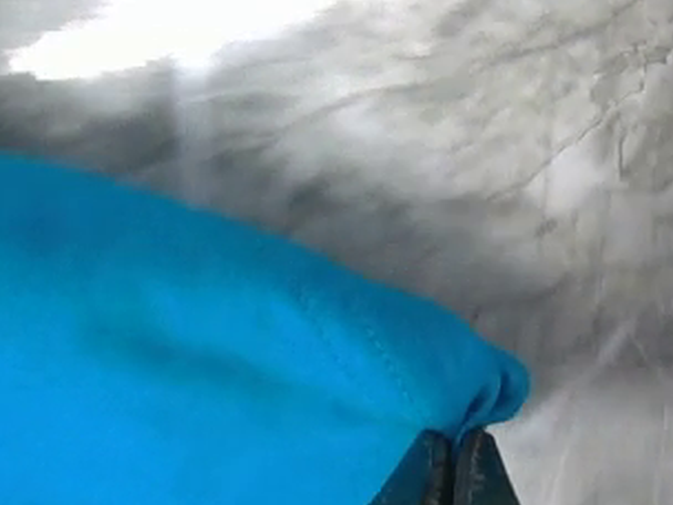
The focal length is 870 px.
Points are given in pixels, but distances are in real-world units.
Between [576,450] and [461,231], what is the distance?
0.049 metres

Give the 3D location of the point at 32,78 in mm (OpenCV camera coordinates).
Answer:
(-55, -31, 175)

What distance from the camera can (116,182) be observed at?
0.559 feet

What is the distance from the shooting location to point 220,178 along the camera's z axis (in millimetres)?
169

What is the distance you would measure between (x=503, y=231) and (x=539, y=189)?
1.0 centimetres

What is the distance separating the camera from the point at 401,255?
0.533 ft

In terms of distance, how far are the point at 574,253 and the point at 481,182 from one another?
0.068 ft

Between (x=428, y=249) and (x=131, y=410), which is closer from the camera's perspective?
(x=428, y=249)

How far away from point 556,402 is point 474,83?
61 mm

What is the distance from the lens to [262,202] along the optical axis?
0.168 m

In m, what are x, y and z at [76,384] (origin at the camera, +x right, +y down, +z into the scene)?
(-0.051, 0.026, 0.180)

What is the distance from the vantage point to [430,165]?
0.155 m

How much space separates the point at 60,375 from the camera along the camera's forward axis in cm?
18.0

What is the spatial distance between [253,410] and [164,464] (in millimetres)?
25

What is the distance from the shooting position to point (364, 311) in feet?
0.522

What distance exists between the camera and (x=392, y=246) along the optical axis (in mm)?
163

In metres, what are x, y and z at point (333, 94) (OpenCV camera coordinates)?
(0.000, -0.027, 0.157)

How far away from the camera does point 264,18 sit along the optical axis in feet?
0.514

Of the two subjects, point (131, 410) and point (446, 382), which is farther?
point (131, 410)

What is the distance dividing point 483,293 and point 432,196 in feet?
0.066
